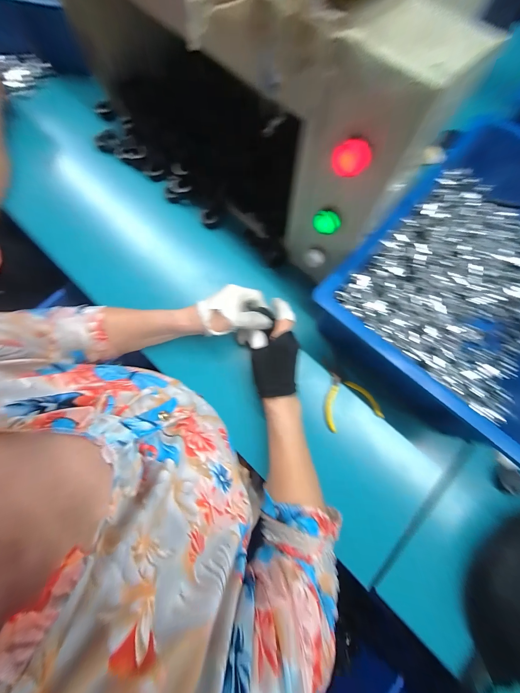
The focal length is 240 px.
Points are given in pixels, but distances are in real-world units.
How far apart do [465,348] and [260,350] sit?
31.9cm

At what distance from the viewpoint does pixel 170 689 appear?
0.373 ft

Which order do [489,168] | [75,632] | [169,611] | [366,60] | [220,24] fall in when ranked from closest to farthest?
[75,632] < [169,611] < [366,60] < [220,24] < [489,168]

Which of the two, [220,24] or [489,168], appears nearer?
[220,24]

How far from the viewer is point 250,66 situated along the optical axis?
0.780ft

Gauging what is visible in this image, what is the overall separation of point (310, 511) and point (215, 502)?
0.12 meters

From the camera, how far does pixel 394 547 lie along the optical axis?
0.33 meters

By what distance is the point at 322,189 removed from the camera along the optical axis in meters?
0.28

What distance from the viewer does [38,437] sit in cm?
17.0

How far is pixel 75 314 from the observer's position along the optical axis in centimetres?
34.1

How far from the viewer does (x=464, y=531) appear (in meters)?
0.34

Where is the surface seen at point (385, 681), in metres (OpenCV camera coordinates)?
(0.355, 0.948, 0.666)

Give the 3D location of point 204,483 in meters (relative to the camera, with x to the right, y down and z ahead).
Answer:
(-0.056, 0.135, 0.233)

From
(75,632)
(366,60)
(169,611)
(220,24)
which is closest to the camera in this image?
(75,632)

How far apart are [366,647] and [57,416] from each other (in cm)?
122.4

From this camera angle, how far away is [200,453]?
26.2 cm

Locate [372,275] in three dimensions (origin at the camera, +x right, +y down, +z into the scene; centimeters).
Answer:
(16.7, -10.7, 35.4)

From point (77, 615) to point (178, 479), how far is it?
0.346 ft

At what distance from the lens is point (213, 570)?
0.579 ft

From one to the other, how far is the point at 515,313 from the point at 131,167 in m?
0.78

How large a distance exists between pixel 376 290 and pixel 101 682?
0.42 meters

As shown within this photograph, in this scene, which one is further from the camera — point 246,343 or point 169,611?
point 246,343
